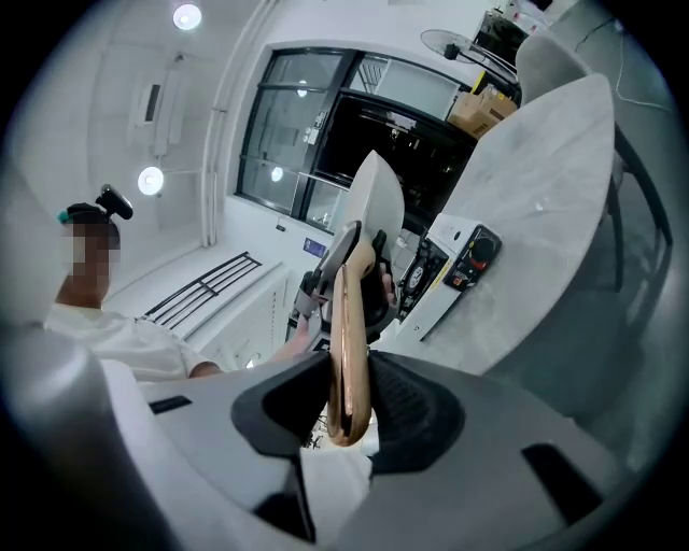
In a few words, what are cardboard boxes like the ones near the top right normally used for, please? Storing or shipping things.
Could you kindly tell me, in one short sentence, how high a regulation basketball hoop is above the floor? A regulation basketball hoop is 10 feet (about 3.05 metres) above the floor.
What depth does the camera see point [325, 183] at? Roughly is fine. Roughly 2.6 metres
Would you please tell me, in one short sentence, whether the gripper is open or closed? The gripper is closed around a tan handle.
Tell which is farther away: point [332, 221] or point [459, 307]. Point [332, 221]
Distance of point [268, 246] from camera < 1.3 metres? No
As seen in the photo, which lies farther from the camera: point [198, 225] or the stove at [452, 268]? Point [198, 225]
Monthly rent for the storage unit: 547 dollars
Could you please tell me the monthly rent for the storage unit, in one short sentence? The monthly rent for the storage unit is 547 dollars.
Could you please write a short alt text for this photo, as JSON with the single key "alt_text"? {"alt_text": "Fisheye view of a bright room with a pale table, a large dark-framed window and a person in a white top on the left."}
